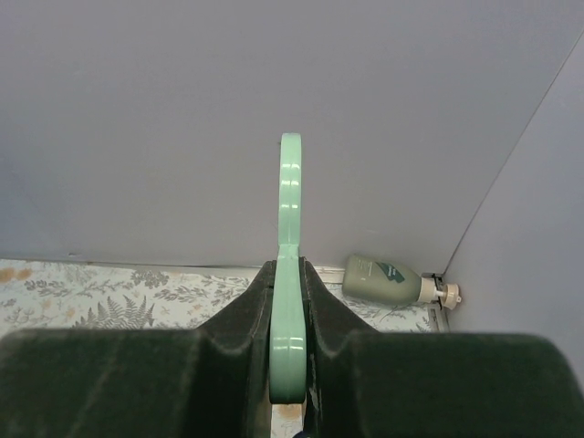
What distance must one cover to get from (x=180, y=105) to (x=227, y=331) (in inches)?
18.68

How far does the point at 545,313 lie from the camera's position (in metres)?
0.412

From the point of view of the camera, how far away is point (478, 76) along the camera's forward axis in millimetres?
432

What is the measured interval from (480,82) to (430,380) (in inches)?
19.60

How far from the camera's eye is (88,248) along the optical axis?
747 mm

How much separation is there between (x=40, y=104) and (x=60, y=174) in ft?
0.438

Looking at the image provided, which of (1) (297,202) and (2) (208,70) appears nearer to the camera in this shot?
(1) (297,202)

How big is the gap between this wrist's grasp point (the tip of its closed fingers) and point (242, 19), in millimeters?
366

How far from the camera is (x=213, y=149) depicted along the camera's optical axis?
543mm

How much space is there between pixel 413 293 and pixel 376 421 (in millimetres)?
662

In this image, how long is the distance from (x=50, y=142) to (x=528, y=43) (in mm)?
665

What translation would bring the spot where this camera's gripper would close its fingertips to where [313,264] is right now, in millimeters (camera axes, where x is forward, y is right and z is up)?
(591, 45, -66)

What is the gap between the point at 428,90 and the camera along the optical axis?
451 mm

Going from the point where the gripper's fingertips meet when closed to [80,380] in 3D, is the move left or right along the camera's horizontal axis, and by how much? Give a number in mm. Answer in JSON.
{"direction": "left", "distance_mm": 17}

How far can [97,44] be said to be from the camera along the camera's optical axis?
43.7cm

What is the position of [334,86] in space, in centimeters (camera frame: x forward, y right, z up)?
(45.8, 5.4, 17.5)

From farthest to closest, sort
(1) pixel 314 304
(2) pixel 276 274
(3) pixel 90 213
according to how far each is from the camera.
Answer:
(3) pixel 90 213, (2) pixel 276 274, (1) pixel 314 304

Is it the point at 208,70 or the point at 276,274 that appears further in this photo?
the point at 208,70

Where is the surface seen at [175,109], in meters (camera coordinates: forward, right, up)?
(0.497, -0.162, 0.157)

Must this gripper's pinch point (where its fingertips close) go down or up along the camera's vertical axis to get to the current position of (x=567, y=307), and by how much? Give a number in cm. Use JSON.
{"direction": "down", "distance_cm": 7.2}

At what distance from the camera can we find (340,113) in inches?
19.11

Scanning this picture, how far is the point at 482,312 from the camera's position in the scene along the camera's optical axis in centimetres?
56.0

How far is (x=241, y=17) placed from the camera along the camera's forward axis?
40.6 cm

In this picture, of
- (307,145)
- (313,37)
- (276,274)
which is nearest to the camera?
(276,274)

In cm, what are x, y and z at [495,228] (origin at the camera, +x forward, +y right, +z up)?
(53.1, 30.4, -0.8)

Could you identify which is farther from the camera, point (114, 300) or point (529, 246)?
point (114, 300)

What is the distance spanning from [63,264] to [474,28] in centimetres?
84.0
